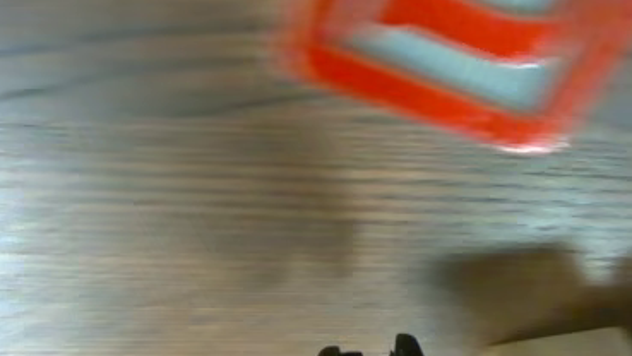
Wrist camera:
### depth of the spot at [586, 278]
0.107 m.

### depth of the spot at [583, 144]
0.092 m.

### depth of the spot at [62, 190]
0.097 m.

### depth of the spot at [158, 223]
0.101 m.

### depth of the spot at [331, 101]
0.088 m.

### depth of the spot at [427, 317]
0.113 m.

